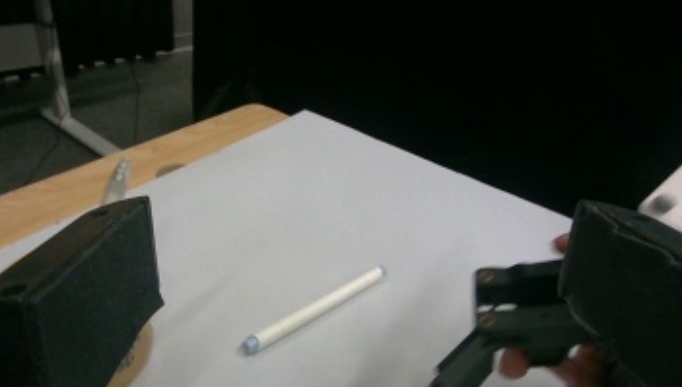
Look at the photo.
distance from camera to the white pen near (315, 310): 327 millimetres
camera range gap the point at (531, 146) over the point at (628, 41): 156 millimetres
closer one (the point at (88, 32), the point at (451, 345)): the point at (451, 345)
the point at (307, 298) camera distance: 348 millimetres
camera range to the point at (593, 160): 1011 millimetres
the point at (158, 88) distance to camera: 2100 millimetres
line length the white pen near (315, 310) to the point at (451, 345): 113 millimetres
